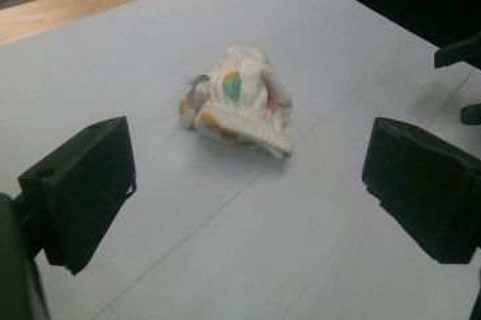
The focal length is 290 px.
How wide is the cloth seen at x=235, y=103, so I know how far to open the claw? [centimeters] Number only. 10.1
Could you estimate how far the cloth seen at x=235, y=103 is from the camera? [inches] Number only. 9.6
